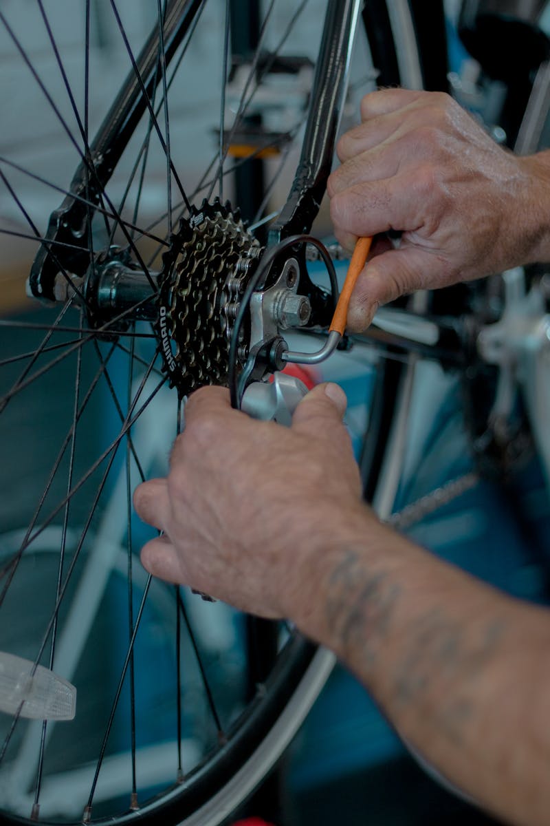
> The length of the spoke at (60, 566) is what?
Approx. 28.4 cm
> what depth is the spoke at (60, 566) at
Approx. 71.6 cm
